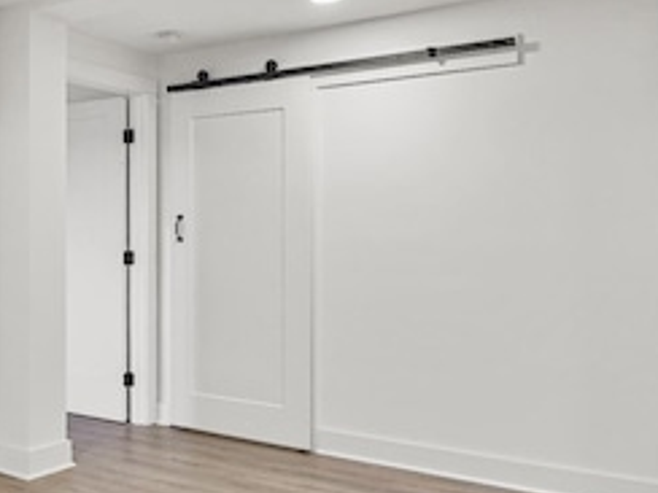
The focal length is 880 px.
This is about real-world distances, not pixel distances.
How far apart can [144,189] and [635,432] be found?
10.5 ft

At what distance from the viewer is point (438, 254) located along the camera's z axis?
16.5 feet

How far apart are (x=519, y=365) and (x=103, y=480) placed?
2.21 m

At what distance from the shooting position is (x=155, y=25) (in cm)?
510

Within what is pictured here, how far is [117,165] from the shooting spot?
19.7 ft

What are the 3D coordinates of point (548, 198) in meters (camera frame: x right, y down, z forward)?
(1.03, -0.22, 4.80)

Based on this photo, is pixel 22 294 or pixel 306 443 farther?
pixel 306 443

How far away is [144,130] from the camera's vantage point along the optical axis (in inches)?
231

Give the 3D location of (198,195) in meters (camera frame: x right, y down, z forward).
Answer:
(-0.85, -0.33, 5.77)

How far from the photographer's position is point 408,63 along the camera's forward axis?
5.12 m

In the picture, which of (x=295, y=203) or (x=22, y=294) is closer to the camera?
(x=22, y=294)

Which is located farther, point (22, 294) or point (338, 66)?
point (338, 66)

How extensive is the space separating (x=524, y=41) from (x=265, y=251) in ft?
5.83

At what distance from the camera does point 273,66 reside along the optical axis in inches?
217

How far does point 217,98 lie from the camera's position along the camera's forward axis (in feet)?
18.7

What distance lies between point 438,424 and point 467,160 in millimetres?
1405

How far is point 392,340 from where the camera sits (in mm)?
5135

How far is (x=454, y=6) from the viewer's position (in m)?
5.05

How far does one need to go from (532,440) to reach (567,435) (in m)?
0.17

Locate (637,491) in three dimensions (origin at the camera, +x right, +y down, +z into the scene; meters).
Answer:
(1.40, 1.17, 4.49)

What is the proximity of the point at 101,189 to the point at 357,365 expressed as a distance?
7.22 feet
